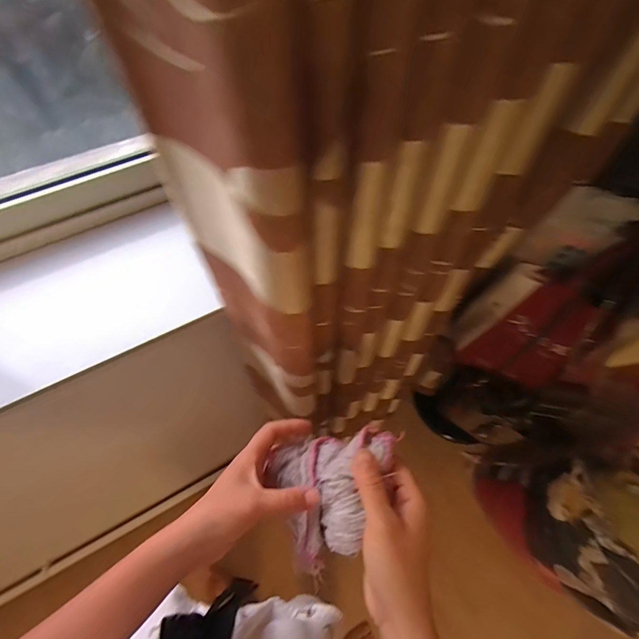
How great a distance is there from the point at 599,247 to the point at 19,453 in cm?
101.1

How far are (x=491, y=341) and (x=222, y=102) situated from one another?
0.829 meters

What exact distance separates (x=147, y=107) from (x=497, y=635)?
164.9 centimetres

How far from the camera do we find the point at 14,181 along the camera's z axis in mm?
760

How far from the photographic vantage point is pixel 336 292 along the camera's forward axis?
45.1 centimetres

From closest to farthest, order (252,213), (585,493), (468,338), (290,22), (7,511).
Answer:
1. (290,22)
2. (252,213)
3. (7,511)
4. (468,338)
5. (585,493)

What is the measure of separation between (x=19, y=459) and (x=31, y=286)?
302 mm

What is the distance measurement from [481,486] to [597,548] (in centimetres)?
45.1

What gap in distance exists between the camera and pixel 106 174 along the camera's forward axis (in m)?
0.630

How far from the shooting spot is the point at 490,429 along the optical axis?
1.055 meters

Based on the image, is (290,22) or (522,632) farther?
(522,632)

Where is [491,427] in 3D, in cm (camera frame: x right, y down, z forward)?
(46.0, 28.8, 104.8)

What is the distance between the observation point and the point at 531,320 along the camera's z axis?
0.832 meters

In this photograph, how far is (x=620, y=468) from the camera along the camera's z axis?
3.011 feet

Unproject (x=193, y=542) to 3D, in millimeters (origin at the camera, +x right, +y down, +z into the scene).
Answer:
(-109, 193, 341)

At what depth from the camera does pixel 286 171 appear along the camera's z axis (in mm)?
265

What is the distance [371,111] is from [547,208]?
0.566 meters

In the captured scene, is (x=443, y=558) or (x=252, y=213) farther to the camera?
(x=443, y=558)

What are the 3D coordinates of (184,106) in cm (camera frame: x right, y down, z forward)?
(-9.2, -14.6, 26.9)

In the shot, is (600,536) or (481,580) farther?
(481,580)

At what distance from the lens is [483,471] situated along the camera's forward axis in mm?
1360

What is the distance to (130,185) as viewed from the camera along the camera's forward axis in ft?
2.193

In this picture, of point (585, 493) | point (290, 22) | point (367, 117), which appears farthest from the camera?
point (585, 493)
